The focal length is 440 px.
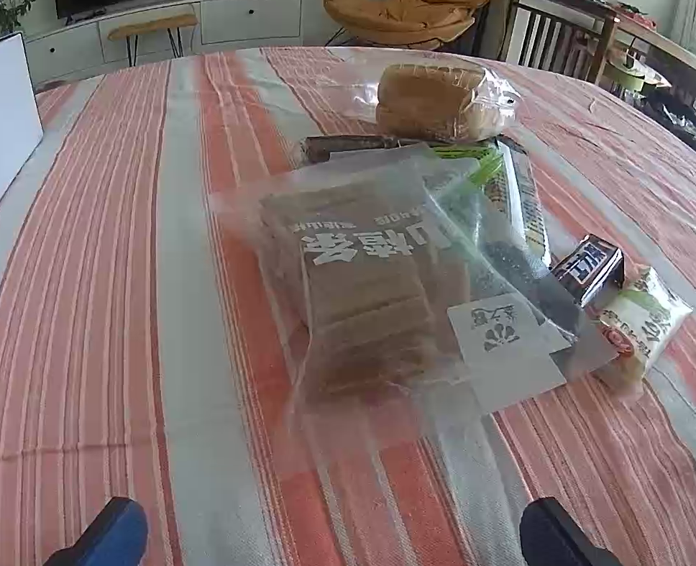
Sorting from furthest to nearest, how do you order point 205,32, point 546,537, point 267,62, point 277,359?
point 205,32
point 267,62
point 277,359
point 546,537

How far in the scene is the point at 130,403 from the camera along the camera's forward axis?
0.13 metres

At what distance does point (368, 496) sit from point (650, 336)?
0.14 m

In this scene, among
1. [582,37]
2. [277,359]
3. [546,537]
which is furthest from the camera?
[582,37]

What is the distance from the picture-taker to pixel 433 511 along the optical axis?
0.12 m

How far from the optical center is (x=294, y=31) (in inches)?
97.16

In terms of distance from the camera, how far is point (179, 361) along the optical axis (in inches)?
5.82

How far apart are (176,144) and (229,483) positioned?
0.786 ft

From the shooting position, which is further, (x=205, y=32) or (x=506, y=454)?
(x=205, y=32)

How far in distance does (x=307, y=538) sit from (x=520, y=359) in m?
0.08

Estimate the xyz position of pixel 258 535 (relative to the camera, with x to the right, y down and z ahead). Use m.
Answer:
(-0.025, 0.069, 0.106)

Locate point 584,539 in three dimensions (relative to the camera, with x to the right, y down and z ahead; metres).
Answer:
(0.053, 0.053, 0.075)

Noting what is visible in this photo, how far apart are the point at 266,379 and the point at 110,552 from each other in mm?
79

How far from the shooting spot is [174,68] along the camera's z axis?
0.44 m

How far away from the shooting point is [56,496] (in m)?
0.10

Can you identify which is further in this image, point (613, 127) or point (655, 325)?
point (613, 127)

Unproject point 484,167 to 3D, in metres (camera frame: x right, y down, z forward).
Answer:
(0.066, -0.058, 0.206)

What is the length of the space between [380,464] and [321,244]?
76 mm

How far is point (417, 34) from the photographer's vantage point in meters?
1.73

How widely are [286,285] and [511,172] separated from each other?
16.5 centimetres

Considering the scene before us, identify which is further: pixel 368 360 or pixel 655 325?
pixel 655 325

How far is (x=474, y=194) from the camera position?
0.20 meters

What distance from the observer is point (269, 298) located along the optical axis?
0.574 ft
